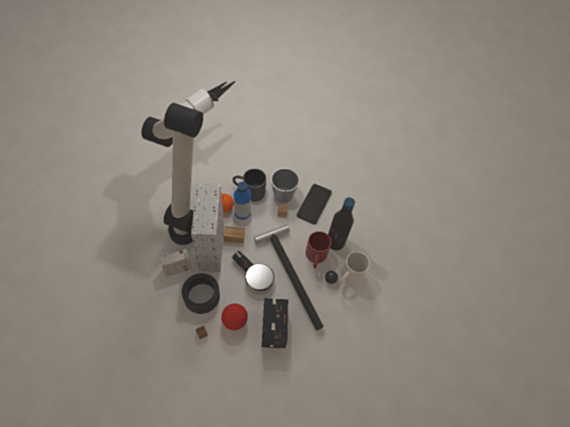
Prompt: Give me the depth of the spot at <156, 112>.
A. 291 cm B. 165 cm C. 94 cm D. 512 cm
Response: B

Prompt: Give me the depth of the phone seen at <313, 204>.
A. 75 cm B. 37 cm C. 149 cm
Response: C

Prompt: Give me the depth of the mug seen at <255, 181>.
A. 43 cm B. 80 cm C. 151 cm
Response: C

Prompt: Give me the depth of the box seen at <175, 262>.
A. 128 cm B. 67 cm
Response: A

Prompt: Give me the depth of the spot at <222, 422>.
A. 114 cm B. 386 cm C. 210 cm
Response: A

